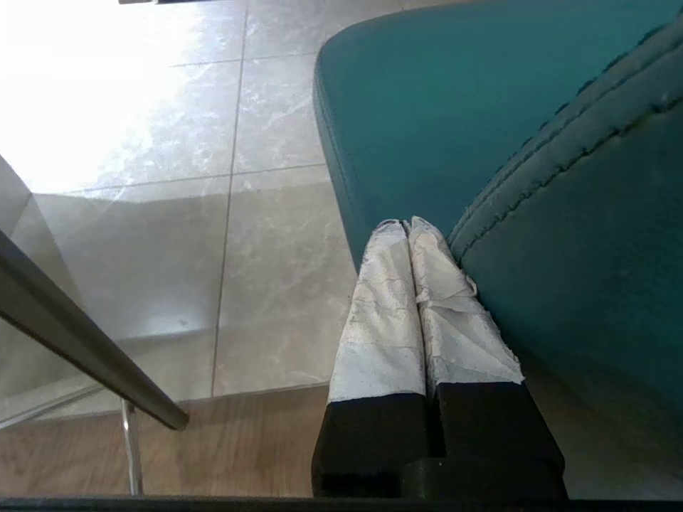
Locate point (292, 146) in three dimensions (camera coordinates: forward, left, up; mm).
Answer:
(1238, 127, 291)

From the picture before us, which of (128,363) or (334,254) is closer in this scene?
(128,363)

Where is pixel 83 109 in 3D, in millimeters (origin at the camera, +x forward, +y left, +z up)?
(1418, 762, 434)

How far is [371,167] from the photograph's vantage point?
0.771 ft

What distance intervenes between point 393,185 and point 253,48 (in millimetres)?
1542

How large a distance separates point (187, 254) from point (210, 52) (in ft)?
2.91

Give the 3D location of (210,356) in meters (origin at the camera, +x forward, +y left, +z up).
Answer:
(0.865, 0.240, -0.186)

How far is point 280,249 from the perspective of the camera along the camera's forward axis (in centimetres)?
101.6

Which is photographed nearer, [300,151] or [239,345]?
[239,345]

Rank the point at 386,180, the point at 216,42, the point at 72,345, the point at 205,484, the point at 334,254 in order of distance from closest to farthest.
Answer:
the point at 386,180 → the point at 72,345 → the point at 205,484 → the point at 334,254 → the point at 216,42

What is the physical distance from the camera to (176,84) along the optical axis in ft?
4.82

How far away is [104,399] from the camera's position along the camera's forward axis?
32.45 inches

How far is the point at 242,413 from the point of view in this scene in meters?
0.79

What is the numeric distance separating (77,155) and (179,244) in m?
0.49

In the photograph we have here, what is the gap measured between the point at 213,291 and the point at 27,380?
0.35 meters

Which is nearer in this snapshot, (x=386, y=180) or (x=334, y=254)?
(x=386, y=180)

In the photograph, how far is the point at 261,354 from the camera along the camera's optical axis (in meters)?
0.86

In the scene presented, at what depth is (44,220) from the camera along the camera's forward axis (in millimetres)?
1126

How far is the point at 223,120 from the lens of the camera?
1.33 metres

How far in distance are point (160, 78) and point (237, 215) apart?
70.6 cm

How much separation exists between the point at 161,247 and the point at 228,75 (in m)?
0.70

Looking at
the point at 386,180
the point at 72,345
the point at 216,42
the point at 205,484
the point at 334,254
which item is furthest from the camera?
the point at 216,42

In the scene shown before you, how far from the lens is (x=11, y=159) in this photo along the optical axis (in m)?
1.29
